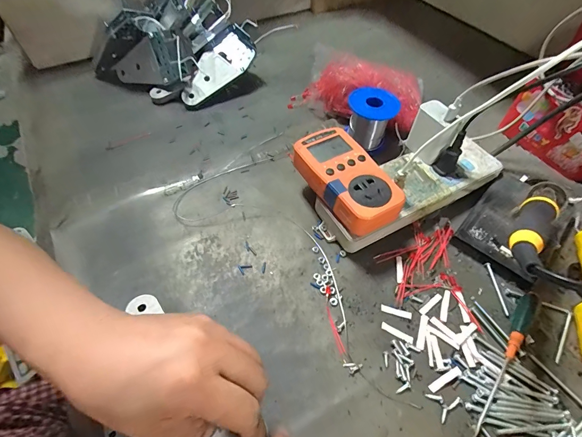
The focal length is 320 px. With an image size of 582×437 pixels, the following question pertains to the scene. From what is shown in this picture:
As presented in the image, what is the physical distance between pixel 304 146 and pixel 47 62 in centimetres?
55.4

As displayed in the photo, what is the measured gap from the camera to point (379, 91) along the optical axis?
422 millimetres

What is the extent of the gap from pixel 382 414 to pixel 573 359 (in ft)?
0.613

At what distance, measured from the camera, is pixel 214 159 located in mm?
437

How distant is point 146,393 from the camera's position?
162 mm

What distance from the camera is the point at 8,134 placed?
66.24 inches

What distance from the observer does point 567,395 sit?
276 millimetres

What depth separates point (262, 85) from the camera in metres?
0.537

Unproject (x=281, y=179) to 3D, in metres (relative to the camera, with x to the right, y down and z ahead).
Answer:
(-0.012, -0.050, 0.413)

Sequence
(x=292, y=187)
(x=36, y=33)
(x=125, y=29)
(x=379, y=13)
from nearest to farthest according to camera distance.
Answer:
(x=292, y=187) < (x=125, y=29) < (x=36, y=33) < (x=379, y=13)

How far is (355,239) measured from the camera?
32.9 cm

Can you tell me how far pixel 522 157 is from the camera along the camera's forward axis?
44.6 cm

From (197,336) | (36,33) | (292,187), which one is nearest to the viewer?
(197,336)

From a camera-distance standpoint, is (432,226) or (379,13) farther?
(379,13)

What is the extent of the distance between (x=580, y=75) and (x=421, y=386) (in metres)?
0.375

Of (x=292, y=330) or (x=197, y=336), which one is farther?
(x=292, y=330)

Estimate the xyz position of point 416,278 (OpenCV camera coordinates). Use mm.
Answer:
(131, 63, 336)

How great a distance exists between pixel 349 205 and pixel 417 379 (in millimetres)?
165

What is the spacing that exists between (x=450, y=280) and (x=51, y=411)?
447 millimetres

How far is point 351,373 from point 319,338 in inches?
1.58

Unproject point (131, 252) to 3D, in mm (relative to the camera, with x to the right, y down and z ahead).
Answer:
(-172, 36, 348)

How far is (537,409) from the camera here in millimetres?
265
